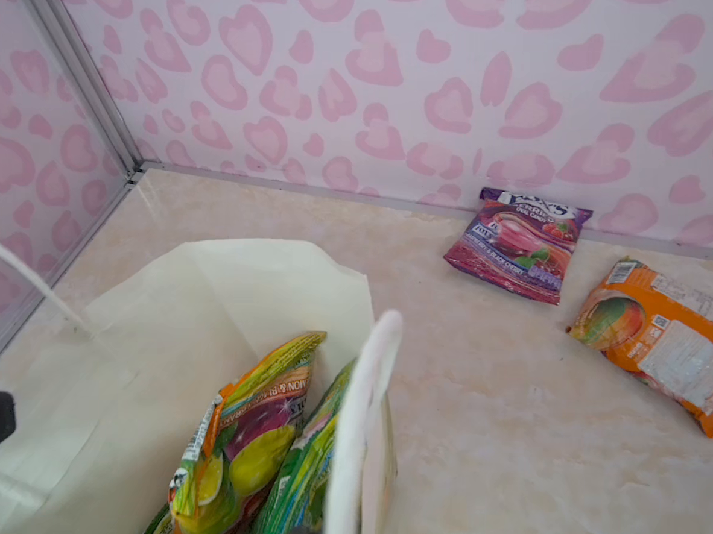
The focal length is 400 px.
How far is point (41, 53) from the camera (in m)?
0.585
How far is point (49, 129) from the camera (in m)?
0.621
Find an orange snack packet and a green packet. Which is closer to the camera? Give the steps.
Orange snack packet: at (663, 331), depth ≈ 39.0 cm
Green packet: at (301, 481), depth ≈ 20.9 cm
Comparison: 20.9 < 39.0
Answer: green packet
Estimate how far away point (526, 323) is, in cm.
45.7
